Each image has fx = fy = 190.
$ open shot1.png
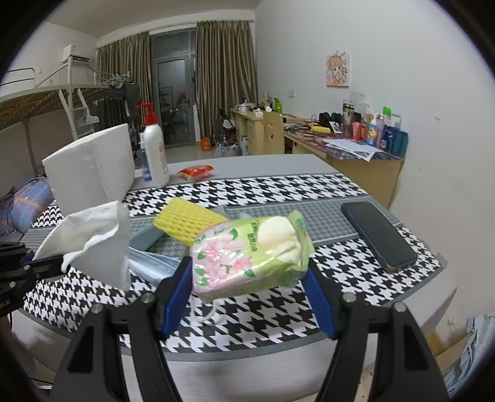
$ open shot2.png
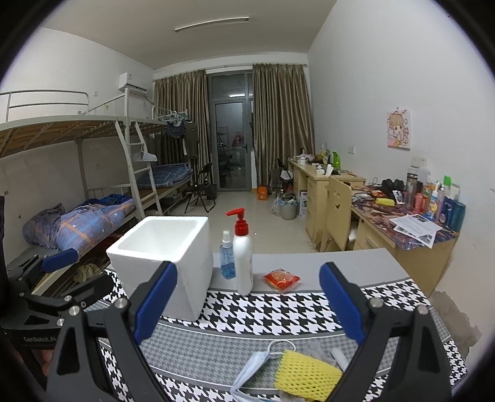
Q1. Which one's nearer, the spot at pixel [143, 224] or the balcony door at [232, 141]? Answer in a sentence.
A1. Of the spot at pixel [143, 224] and the balcony door at [232, 141], the one in front from the camera's view is the spot at pixel [143, 224].

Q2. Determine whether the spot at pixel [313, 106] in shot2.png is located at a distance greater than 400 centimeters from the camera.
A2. no

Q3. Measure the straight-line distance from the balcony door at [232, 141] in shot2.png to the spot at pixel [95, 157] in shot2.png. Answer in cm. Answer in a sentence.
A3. As the crow flies, the balcony door at [232, 141] in shot2.png to the spot at pixel [95, 157] in shot2.png is 269 centimeters.

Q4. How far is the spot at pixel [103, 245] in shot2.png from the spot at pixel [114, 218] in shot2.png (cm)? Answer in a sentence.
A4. A string stretched from the spot at pixel [103, 245] in shot2.png to the spot at pixel [114, 218] in shot2.png would measure 41 centimeters.

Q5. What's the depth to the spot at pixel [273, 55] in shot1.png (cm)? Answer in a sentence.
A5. The spot at pixel [273, 55] in shot1.png has a depth from the camera of 212 centimeters.

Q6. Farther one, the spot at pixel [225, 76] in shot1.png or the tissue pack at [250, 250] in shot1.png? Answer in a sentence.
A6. Checking the spot at pixel [225, 76] in shot1.png against the tissue pack at [250, 250] in shot1.png, the farther from the camera turns out to be the spot at pixel [225, 76] in shot1.png.

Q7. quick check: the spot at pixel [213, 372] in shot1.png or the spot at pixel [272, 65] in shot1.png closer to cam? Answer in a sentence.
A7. For the spot at pixel [213, 372] in shot1.png versus the spot at pixel [272, 65] in shot1.png, closer to the camera is the spot at pixel [213, 372] in shot1.png.

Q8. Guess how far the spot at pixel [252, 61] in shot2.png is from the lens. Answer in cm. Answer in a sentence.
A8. The spot at pixel [252, 61] in shot2.png appears at a camera distance of 301 centimeters.

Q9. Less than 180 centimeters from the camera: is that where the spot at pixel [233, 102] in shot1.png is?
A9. no

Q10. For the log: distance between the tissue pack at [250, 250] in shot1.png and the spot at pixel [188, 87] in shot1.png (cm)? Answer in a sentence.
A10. A straight line from the tissue pack at [250, 250] in shot1.png to the spot at pixel [188, 87] in shot1.png would be 410 centimeters long.

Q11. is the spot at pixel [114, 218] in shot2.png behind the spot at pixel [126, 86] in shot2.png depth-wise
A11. no

